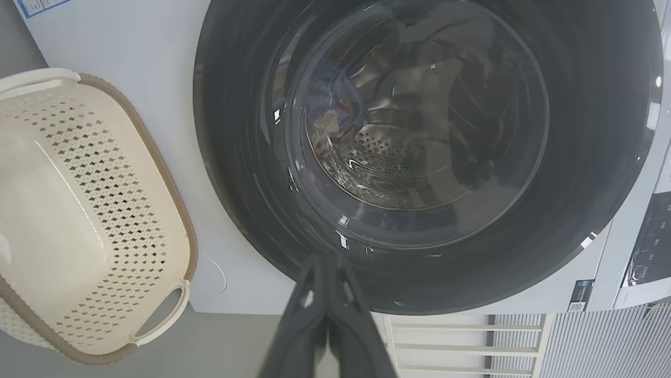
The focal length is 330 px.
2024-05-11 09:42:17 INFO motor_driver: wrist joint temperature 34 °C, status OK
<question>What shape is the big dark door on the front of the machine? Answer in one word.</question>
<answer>Round</answer>
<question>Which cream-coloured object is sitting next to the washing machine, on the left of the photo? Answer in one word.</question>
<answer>Basket</answer>
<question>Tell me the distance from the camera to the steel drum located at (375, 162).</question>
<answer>42.3 cm</answer>
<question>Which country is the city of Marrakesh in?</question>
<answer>Marrakesh is in Morocco.</answer>
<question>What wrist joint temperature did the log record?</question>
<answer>The log recorded a wrist joint temperature of 34 °C.</answer>
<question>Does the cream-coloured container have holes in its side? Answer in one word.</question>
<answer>Yes</answer>
